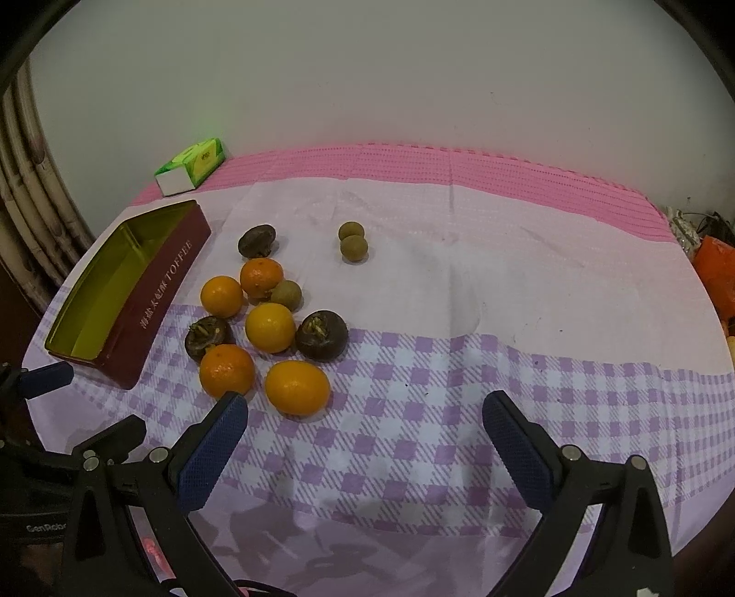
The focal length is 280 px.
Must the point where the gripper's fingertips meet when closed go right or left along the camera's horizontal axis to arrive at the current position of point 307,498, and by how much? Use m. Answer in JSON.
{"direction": "left", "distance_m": 0.037}

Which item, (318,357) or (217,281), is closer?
(318,357)

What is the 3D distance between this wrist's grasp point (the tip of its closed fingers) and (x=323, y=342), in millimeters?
68

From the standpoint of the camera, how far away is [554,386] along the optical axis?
17.2 centimetres

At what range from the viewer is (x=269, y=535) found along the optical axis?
0.13m

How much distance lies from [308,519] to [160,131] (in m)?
0.78

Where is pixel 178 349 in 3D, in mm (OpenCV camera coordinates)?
(-169, 35, 214)

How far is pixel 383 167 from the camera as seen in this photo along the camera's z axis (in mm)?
390

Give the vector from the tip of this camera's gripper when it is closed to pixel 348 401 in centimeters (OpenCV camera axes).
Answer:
(-1.3, 2.4, 5.3)

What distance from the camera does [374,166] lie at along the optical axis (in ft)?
1.29

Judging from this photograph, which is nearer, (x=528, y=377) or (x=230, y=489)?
(x=230, y=489)

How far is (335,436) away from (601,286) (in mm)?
299

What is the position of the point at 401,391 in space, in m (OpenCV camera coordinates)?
(0.024, 0.054, 0.184)

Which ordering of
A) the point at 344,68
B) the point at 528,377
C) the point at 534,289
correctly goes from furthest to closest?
the point at 344,68, the point at 534,289, the point at 528,377

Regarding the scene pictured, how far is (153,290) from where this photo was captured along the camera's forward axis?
0.22 metres

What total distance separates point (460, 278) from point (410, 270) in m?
0.04

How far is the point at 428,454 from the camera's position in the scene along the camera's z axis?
0.16 metres

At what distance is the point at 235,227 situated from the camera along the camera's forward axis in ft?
1.05

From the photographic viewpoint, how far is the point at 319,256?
0.27m

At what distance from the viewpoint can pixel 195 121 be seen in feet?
1.40

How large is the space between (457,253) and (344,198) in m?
0.16

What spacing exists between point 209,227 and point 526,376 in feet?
1.27

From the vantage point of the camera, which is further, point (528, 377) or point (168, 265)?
point (168, 265)

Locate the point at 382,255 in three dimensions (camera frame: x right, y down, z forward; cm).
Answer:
(1.7, -5.4, 26.6)

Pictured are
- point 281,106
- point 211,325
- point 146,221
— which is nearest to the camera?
point 211,325

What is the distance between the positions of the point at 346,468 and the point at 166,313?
9.23 inches

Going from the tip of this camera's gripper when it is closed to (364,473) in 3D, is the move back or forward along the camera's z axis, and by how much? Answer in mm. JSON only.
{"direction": "forward", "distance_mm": 23}
